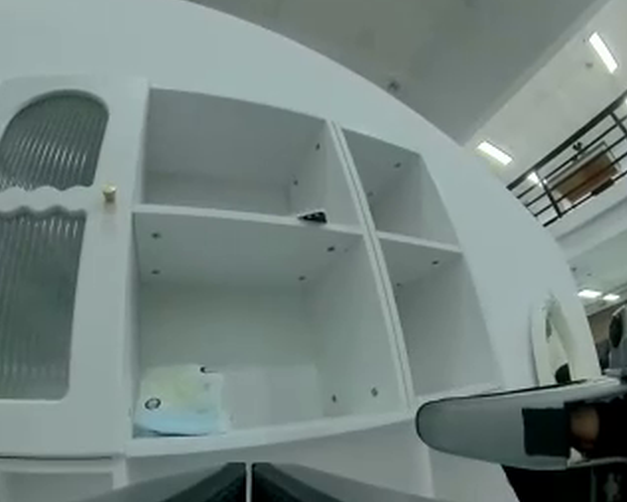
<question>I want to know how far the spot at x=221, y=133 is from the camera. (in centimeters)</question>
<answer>about 65.3 cm</answer>
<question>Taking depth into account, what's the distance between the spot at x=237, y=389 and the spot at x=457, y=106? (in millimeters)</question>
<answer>about 4725 mm</answer>
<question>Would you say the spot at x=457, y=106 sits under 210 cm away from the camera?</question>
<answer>no</answer>
